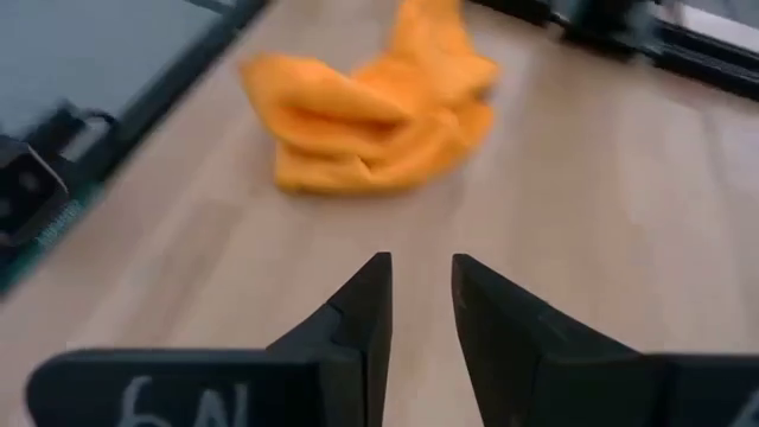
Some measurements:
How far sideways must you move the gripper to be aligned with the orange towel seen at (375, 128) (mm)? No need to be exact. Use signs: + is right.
-14
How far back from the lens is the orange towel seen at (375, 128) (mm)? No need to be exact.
296
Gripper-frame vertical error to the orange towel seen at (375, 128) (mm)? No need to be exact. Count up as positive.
13
